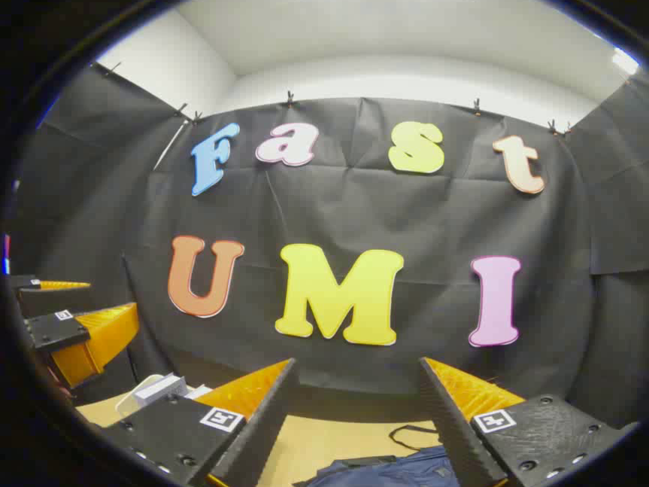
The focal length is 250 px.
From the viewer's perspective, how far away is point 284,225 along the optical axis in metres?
0.759

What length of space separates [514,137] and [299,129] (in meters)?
0.884

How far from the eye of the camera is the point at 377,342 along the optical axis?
61.0cm

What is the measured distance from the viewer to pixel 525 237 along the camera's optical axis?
57.4 cm

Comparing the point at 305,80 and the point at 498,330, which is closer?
the point at 498,330

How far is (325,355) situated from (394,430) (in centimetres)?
36.9

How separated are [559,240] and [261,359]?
1.085m

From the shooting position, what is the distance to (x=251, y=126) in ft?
3.000

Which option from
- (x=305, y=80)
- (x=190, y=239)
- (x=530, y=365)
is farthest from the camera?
(x=305, y=80)

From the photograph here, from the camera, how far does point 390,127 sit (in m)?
0.792

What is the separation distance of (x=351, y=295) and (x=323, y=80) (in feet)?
4.260

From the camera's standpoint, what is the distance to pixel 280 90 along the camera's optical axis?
1.118 m

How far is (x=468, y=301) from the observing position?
580mm

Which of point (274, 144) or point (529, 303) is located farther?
point (274, 144)

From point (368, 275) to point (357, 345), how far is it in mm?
233

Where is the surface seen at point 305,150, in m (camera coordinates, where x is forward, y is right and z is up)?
(0.823, -0.078, 0.380)

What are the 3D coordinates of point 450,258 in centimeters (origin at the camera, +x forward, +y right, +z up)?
(62.9, 36.0, -4.7)

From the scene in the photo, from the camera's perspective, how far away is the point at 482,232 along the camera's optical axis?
0.621 meters

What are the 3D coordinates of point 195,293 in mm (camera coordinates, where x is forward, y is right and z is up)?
(745, -456, -189)

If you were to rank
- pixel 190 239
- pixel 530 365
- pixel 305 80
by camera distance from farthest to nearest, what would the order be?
pixel 305 80
pixel 190 239
pixel 530 365

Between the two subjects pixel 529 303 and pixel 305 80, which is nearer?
pixel 529 303

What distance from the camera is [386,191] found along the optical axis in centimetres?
72.4

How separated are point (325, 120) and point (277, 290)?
74.1cm
